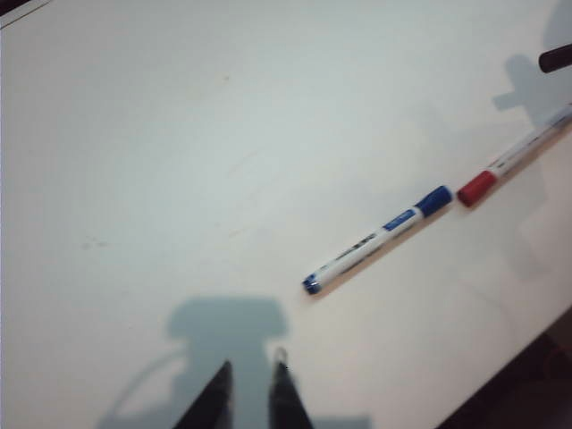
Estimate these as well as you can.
the blue-capped marker at (376, 239) camera depth: 0.331 m
pixel (144, 346) observed depth: 0.324 m
estimated 3D distance, pixel (19, 241) to the blue-capped marker at (376, 239): 0.307 m
pixel (421, 349) depth value: 0.317 m
Euclidean distance pixel (111, 220) to pixel (144, 346): 0.113 m
pixel (19, 241)-pixel (110, 18) closer to camera: pixel (19, 241)
